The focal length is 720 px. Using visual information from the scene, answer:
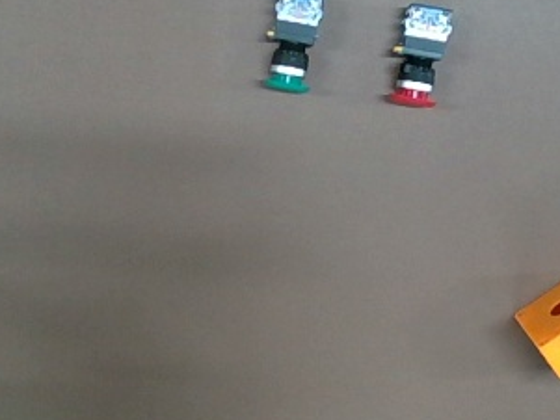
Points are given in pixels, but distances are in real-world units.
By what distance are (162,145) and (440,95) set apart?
23.5 cm

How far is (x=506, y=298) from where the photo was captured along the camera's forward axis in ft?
2.050

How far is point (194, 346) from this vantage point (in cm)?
65.0

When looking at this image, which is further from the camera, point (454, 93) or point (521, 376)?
point (521, 376)

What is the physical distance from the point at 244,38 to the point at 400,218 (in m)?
0.200

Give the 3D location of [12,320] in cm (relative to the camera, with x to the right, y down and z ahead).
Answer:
(-23.8, 9.8, 65.3)

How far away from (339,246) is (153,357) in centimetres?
19.6

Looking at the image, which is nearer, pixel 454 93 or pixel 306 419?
pixel 454 93

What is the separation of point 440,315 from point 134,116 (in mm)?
314

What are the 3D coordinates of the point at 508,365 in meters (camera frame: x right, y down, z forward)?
(0.204, 0.138, 0.639)

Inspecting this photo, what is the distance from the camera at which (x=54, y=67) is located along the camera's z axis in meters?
0.601

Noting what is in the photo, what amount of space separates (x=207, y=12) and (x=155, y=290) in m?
0.244

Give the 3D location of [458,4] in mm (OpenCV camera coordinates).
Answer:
(145, -167, 571)

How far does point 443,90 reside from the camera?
587mm

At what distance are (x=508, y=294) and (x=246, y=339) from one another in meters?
0.234

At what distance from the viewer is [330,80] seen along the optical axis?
59.1 cm

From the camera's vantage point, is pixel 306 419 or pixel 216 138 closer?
pixel 216 138

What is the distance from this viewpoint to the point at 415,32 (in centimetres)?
55.3

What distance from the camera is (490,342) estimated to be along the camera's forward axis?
2.083 ft

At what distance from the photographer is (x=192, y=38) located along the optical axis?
1.931ft

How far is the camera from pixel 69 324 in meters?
0.651
